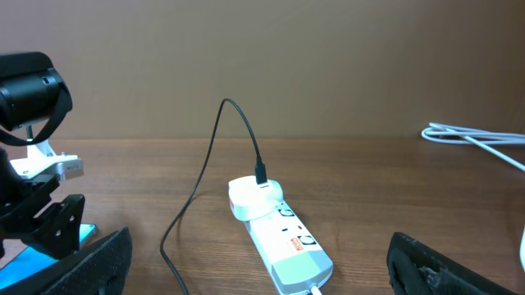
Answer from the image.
The displacement from the fingertips to the phone seen at (x=31, y=261) in the end-effector frame is 0.279 m left, 0.190 m down and 0.160 m forward.
